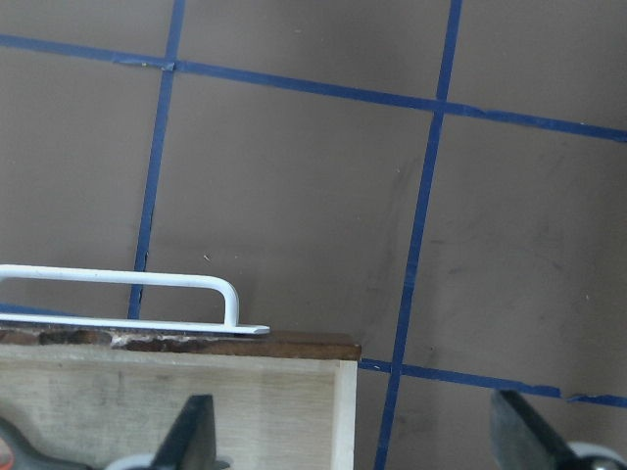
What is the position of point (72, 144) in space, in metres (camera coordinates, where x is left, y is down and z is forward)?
(0.214, -0.082, 0.401)

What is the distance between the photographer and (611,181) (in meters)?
0.400

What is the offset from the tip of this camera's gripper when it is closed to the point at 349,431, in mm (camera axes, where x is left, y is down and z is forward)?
(-8, 55, 102)

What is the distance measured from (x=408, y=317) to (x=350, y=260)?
7.3 centimetres

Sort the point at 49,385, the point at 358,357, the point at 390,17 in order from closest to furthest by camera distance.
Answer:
the point at 358,357 → the point at 49,385 → the point at 390,17

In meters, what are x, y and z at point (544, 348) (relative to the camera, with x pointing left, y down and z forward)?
(-0.206, 0.100, 0.408)

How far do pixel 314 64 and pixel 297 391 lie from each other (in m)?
0.270

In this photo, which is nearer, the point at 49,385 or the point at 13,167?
the point at 49,385

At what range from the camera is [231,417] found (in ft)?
1.009

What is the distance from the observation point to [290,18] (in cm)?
39.4

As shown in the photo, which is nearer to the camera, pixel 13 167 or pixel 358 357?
pixel 358 357

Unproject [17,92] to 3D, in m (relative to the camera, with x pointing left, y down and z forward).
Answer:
(0.262, -0.127, 0.398)

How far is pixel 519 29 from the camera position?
0.394 meters

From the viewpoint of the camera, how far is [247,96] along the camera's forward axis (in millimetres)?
398

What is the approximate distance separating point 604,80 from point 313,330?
33.7 centimetres

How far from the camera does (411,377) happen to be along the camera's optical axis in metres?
0.410

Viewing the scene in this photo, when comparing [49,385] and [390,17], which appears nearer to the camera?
[49,385]

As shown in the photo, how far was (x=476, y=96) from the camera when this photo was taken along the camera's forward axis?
39.7cm

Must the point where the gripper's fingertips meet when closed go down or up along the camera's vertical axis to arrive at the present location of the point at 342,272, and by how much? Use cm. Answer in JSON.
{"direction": "up", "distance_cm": 2.6}

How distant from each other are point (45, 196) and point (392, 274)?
1.036 ft

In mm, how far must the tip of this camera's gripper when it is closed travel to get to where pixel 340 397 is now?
115

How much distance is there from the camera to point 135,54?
39.6cm

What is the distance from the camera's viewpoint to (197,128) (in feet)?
1.311

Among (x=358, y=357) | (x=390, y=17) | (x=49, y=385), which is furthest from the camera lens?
(x=390, y=17)

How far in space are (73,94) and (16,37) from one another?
7.1cm

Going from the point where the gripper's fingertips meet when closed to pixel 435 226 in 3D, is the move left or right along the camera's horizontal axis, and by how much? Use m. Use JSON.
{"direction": "right", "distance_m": 0.094}

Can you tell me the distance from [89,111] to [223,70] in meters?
0.123
